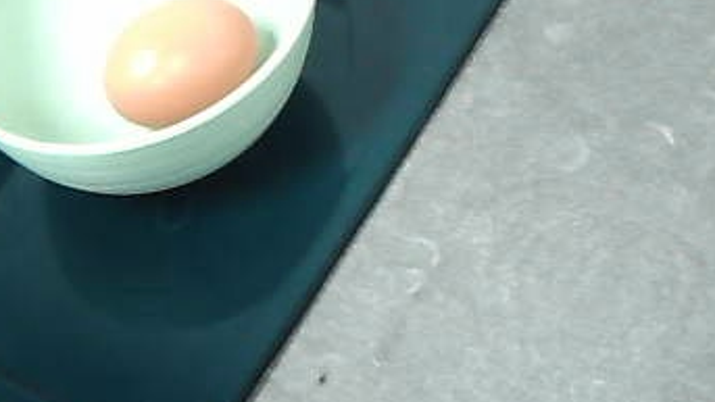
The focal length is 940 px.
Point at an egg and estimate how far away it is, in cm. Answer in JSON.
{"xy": [186, 53], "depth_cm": 32.1}
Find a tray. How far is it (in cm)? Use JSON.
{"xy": [115, 323], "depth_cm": 32.5}
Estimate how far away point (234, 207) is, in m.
0.339
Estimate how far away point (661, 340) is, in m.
0.288
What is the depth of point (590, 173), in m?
0.320
